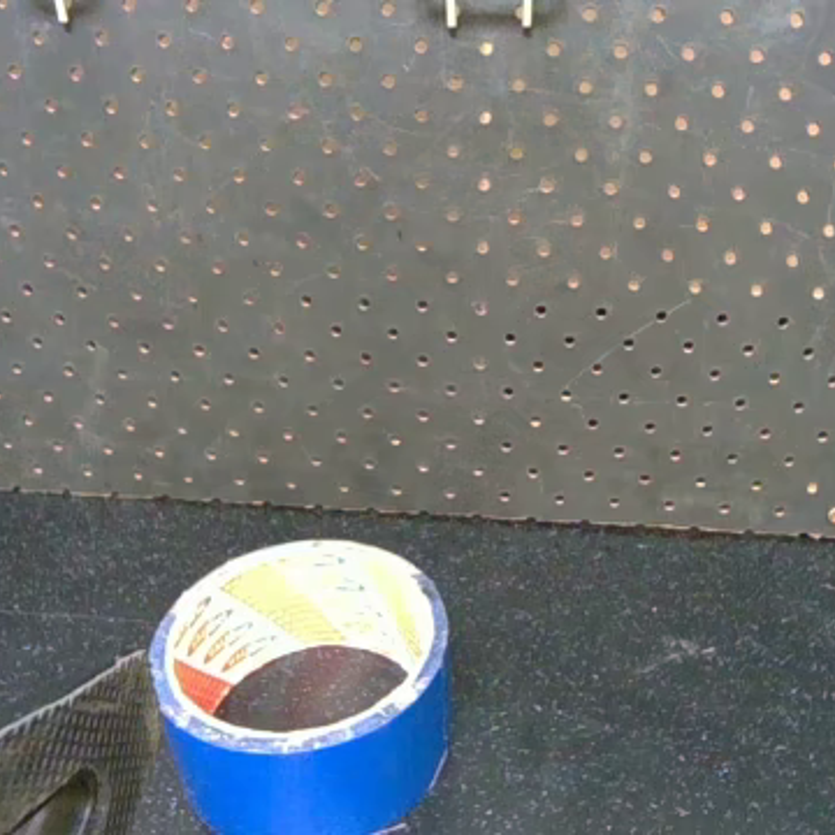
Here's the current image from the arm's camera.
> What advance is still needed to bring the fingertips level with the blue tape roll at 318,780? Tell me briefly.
The axial distance from the jaws to the blue tape roll at 318,780 is 64 millimeters.
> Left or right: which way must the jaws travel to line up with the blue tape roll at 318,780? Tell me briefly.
With the gripper as reference, the blue tape roll at 318,780 sits to the left.
